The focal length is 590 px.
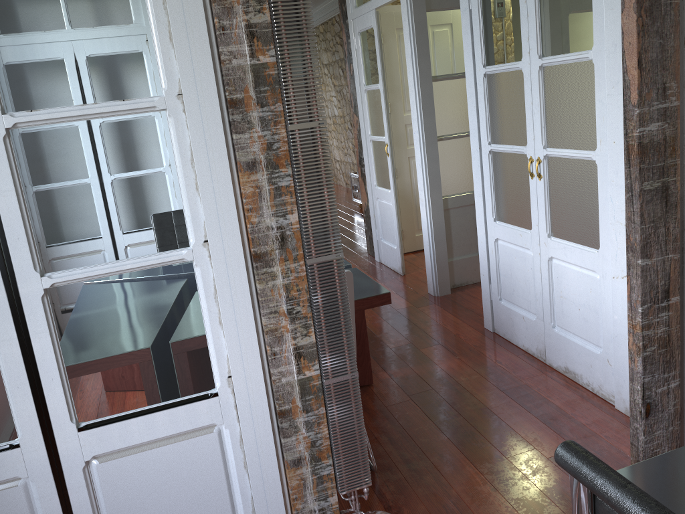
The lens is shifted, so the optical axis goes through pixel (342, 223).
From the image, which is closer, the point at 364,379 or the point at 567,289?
the point at 567,289

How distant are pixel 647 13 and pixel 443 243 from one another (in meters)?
2.64

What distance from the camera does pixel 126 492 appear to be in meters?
1.77

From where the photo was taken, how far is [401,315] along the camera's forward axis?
4.19 meters

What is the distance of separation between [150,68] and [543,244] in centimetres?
220

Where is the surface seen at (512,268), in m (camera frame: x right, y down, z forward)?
(0.98, 0.26, 3.40)

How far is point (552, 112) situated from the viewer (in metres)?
2.83

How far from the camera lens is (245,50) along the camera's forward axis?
163 centimetres

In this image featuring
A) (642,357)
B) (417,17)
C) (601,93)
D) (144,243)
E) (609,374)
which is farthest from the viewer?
(417,17)

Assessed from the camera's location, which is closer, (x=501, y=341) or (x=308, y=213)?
(x=308, y=213)

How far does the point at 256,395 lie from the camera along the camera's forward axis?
1.82 meters

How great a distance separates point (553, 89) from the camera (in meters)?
2.79

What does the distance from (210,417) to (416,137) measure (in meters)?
2.91

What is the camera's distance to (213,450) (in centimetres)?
183

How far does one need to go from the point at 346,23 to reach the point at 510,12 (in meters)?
2.54

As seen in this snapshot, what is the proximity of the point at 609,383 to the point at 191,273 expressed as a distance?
2.07 metres

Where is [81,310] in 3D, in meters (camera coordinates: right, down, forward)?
(-0.73, 0.24, 1.65)

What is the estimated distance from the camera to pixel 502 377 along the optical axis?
315 centimetres

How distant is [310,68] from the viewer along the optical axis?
1.67m

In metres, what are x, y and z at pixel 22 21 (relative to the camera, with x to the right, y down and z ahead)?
(-0.81, -0.51, 1.49)

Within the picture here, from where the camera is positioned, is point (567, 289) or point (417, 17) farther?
point (417, 17)

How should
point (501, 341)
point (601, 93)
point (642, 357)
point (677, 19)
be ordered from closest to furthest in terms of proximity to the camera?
1. point (677, 19)
2. point (642, 357)
3. point (601, 93)
4. point (501, 341)

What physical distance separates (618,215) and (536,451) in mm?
1055
